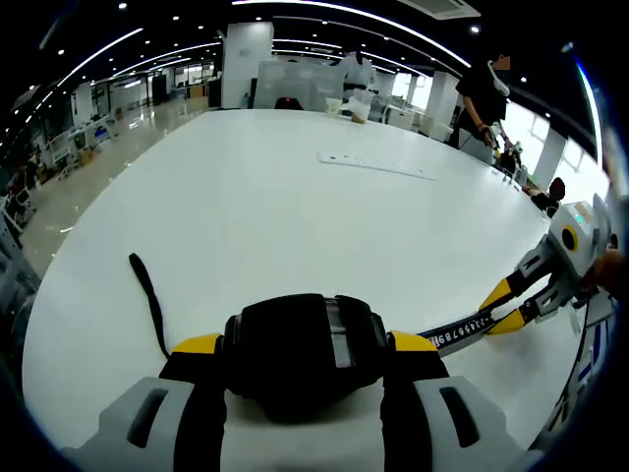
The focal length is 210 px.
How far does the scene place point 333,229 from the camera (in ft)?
0.828

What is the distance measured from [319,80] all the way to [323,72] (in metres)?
0.057

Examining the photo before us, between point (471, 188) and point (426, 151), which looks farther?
point (426, 151)

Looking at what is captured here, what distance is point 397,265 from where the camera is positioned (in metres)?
0.221

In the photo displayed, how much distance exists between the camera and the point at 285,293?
7.17 inches

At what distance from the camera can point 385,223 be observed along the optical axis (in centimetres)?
27.5

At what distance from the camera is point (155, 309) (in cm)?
14.0

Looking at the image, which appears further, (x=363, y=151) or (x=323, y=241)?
(x=363, y=151)

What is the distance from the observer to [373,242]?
0.244 m

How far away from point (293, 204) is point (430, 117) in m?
6.329

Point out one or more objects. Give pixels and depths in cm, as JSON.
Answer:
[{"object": "black tape measure case", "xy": [306, 344], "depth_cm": 7.3}]

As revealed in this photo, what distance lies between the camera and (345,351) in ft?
0.248

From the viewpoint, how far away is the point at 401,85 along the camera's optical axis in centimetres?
448.1

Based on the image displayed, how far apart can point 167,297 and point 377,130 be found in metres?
0.886

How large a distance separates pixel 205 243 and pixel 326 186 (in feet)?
0.671

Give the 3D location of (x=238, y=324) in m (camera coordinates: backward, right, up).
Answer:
(-0.092, -0.035, -0.041)

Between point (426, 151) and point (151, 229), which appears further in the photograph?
point (426, 151)

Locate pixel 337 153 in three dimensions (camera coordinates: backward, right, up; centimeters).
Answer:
(-44.6, 6.4, 19.8)
